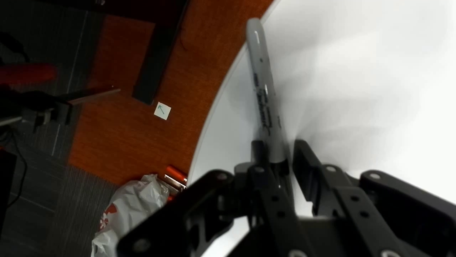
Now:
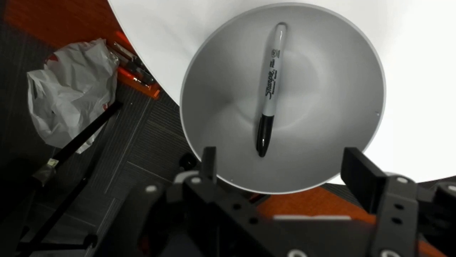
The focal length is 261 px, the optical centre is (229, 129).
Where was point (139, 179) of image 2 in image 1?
out of view
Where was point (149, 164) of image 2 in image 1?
out of view
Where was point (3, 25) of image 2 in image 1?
[67, 167]
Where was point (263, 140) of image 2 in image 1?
out of view
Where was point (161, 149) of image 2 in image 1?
out of view
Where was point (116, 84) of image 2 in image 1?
hidden
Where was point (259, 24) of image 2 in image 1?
out of view
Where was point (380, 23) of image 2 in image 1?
out of view
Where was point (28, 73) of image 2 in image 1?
[93, 240]
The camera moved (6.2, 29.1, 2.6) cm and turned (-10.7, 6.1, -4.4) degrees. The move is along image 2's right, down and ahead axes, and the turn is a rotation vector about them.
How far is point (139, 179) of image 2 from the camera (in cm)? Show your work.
Match in image 1: out of view, so can't triangulate
Depth ≈ 129.1 cm
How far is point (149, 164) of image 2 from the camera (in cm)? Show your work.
Match in image 1: out of view, so can't triangulate
Depth ≈ 124.8 cm
